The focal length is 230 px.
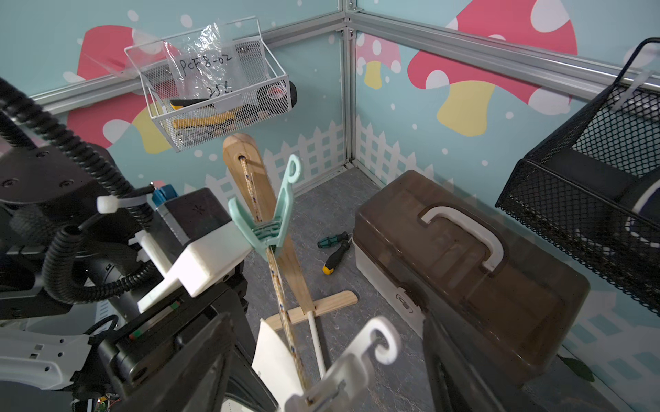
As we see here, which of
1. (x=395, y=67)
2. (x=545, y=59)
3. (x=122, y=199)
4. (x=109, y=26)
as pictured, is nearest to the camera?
(x=122, y=199)

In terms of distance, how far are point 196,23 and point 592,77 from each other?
628 millimetres

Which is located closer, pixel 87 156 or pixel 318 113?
pixel 87 156

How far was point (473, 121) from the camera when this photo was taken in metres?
0.447

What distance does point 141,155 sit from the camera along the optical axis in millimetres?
533

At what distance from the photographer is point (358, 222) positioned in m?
0.447

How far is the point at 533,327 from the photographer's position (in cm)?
29.3

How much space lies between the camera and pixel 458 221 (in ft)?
1.304

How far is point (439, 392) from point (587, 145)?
1.273 ft

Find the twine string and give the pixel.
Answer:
[282, 303]

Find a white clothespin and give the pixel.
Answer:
(356, 364)

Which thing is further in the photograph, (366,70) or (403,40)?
(366,70)

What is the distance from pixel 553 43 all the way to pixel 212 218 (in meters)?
0.461

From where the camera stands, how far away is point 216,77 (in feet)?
1.469

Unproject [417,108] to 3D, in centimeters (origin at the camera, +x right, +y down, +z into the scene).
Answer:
(21.9, -20.2, 54.8)

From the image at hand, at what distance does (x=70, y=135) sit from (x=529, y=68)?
0.479 meters

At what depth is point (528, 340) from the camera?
28.5cm

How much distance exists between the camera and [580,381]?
1.380ft

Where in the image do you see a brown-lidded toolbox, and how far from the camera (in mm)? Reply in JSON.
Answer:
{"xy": [464, 256], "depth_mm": 359}

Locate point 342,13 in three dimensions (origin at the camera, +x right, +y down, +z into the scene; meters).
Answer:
(0.045, -0.429, 0.571)
